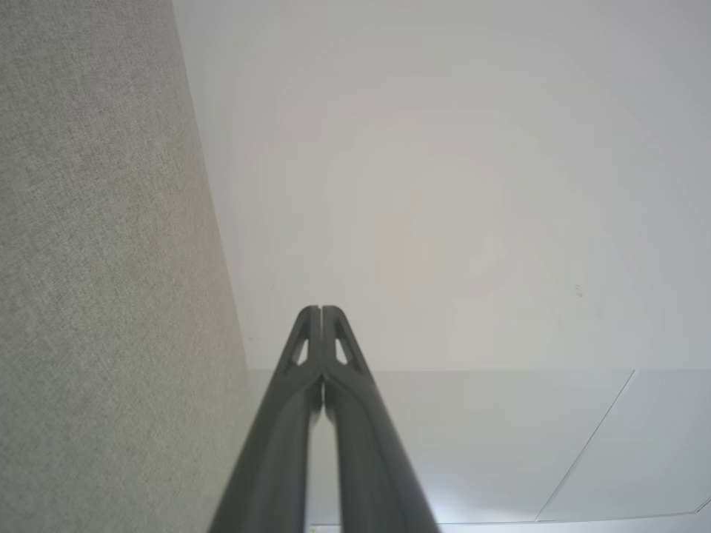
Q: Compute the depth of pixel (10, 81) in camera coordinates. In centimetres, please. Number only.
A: 12.6
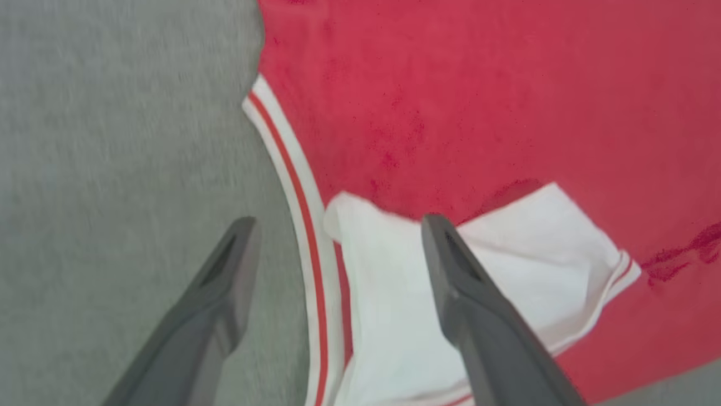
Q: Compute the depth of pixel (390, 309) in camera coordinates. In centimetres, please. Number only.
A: 16.9
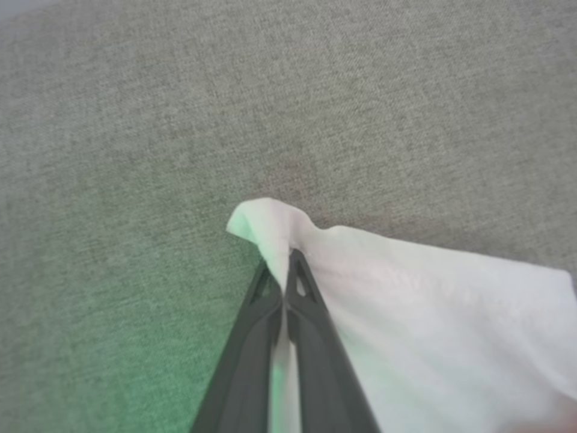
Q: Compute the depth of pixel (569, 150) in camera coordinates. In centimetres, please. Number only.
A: 10.2
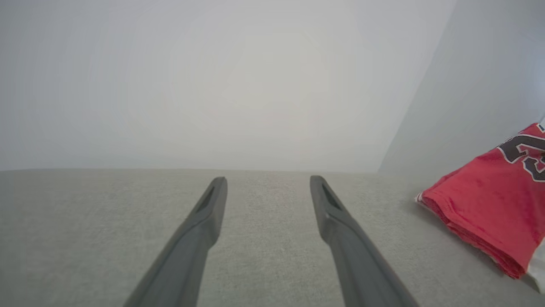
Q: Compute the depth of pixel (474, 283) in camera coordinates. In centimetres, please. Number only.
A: 19.9
